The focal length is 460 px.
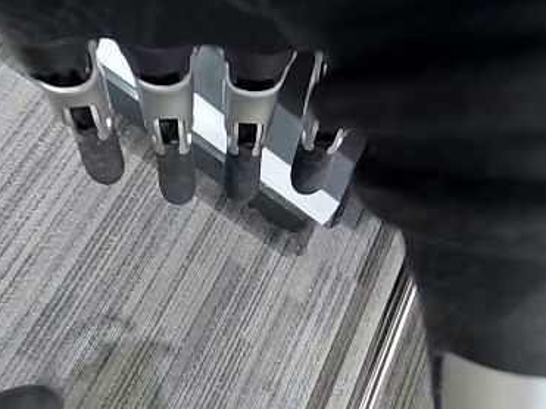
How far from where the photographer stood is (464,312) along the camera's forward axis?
0.214 feet

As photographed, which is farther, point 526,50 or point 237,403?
point 237,403

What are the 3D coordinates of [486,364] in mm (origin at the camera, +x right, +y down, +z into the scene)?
(30, 23, 67)

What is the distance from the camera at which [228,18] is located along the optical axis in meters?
0.075

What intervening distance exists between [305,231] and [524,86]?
0.597 meters

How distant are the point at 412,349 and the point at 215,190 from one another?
0.359m

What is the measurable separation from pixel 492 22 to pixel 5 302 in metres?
0.536

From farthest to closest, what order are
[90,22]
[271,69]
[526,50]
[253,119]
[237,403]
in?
[237,403]
[253,119]
[271,69]
[90,22]
[526,50]

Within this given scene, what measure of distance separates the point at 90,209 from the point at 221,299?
7.60 inches

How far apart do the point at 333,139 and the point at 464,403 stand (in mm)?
103

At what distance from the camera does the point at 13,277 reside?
47.9 cm

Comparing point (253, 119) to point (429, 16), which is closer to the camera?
point (429, 16)

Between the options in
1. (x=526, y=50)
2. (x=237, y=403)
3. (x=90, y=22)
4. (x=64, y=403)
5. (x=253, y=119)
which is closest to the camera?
(x=526, y=50)

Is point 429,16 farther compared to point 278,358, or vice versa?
point 278,358

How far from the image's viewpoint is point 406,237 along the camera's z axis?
68 mm

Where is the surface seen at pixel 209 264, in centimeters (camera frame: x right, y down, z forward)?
(-8.1, 7.6, 57.5)

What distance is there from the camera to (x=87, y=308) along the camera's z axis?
50.0cm

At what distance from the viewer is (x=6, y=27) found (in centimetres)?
8.2

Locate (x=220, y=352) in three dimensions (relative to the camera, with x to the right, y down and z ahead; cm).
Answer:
(-6.5, 18.4, 54.8)

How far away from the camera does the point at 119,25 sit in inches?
3.08

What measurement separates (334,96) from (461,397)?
0.165 ft

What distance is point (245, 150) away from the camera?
17.8 cm

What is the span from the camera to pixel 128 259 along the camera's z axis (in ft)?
1.755
